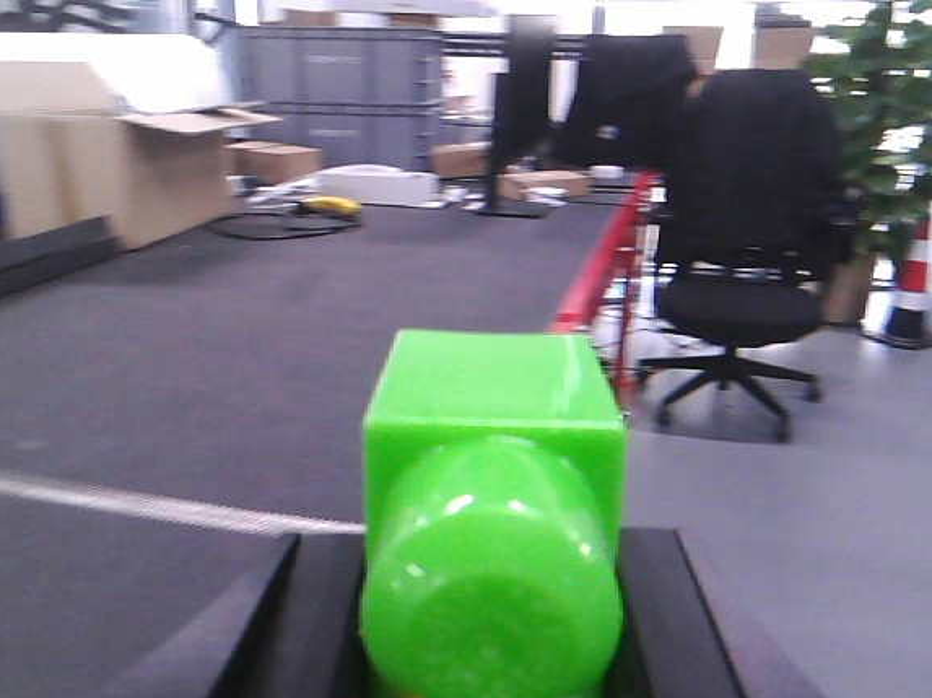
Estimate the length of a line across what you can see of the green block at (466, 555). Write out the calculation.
Physical span ≈ 2.9 cm
Endpoints: (365, 554), (617, 557)
Span in pixels = √((617 − 365)² + (557 − 554)²) = 252 px
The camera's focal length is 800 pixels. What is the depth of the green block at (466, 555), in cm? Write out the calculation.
Depth = focal length × physical span ÷ span in pixels = 800 × 2.9 ÷ 252 = 9.2 cm
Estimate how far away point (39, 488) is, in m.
0.77
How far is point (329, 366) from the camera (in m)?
1.03
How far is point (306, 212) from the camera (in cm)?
207.2
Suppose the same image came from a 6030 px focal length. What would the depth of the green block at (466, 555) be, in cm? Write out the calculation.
Depth = focal length × physical span ÷ span in pixels = 6030 × 2.9 ÷ 252 = 69.4 cm
